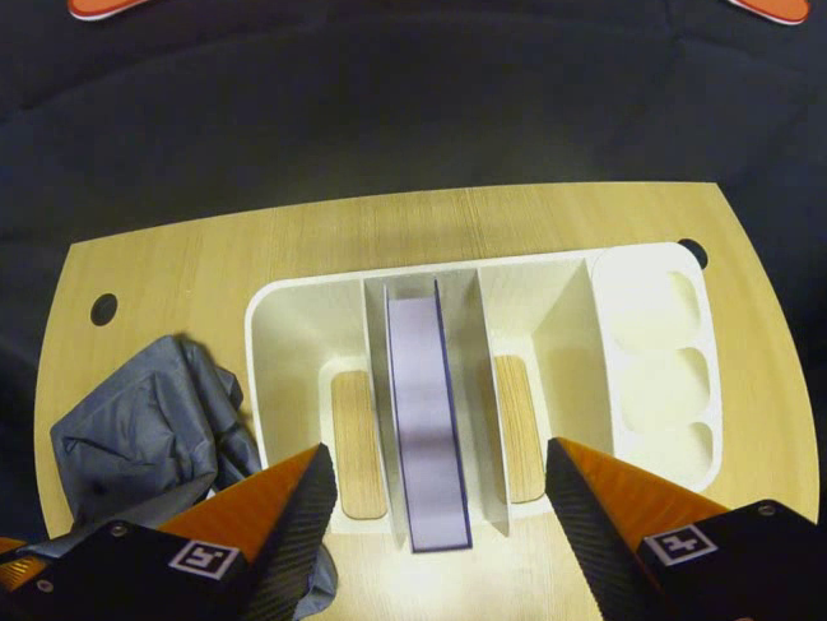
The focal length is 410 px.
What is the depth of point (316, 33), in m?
0.260
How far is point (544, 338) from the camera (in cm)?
39.8
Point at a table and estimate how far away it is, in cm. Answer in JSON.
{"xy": [421, 226], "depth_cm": 52.5}
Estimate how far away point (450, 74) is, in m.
0.328
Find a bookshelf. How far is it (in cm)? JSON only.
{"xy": [293, 311], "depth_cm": 31.3}
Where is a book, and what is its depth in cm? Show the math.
Location: (426, 417)
Opposite edges: (392, 422), (455, 413)
Apparent size = √((455 - 392)² + (422 - 413)²) = 64 px
Physical size ≈ 3.1 cm
Distance = focal length · physical size / apparent size = 410 · 3.1 / 64 = 19.9 cm
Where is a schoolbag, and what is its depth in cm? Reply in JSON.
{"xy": [147, 432], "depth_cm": 33.9}
